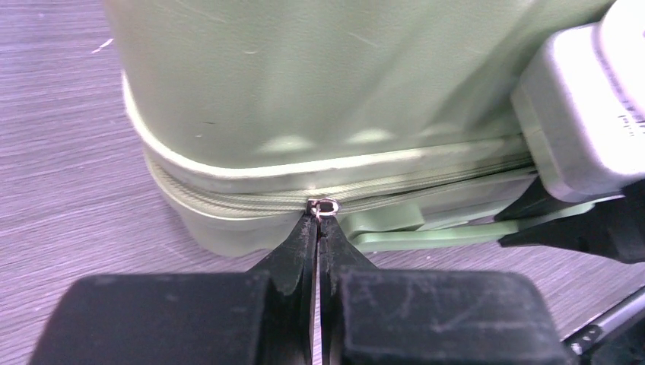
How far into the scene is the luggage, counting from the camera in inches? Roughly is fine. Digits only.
4
